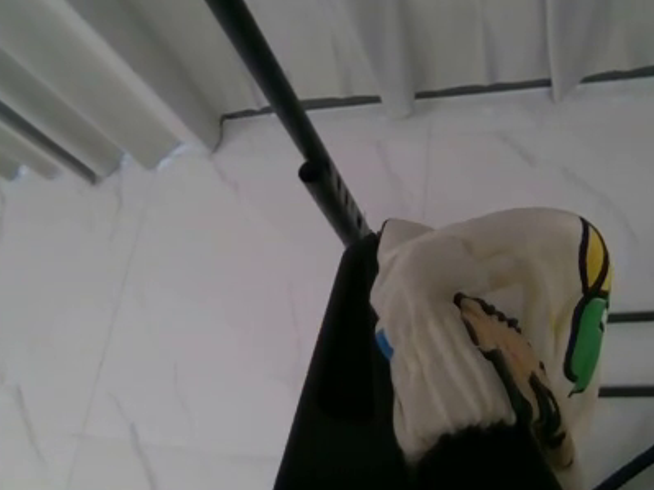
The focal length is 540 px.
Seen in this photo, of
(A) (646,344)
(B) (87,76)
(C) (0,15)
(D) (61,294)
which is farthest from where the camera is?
(D) (61,294)

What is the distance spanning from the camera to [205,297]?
1.338 m

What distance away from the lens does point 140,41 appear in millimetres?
1255

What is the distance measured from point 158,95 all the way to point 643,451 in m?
1.291

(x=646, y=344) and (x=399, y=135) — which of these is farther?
(x=399, y=135)

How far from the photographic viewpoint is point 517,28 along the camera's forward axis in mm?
1182

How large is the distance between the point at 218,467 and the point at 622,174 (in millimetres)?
1086

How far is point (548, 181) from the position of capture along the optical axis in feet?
3.914

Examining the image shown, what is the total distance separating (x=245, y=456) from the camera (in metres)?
1.136

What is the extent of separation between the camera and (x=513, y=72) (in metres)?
1.278

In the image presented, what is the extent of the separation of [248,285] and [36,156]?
82.3cm

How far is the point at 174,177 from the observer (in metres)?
1.527

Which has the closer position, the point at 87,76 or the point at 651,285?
the point at 651,285

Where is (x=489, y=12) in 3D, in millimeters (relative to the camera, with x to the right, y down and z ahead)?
(356, -508, 1168)

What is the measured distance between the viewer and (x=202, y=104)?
1.463 metres

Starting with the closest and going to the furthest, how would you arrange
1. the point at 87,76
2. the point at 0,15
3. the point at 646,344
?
the point at 646,344 < the point at 0,15 < the point at 87,76

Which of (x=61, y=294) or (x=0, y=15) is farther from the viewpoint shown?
(x=61, y=294)

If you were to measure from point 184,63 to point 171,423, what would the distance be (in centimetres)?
88.6

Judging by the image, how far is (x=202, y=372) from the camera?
1254 millimetres

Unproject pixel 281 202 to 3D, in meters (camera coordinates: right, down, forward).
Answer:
(-0.117, -0.108, 1.388)

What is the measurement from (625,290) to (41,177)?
65.52 inches

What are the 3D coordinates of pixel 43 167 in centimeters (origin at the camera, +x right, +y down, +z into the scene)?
(-86.9, -23.5, 165.5)

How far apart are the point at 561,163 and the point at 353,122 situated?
533 mm
